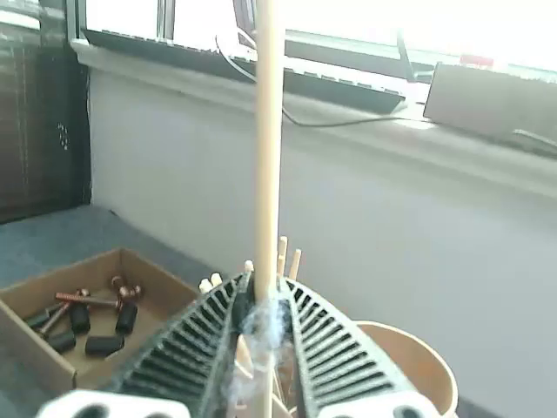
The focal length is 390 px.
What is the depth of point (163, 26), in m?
0.71
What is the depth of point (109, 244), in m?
0.60
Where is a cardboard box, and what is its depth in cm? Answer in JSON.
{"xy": [68, 370], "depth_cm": 31.9}
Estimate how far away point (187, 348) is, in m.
0.09
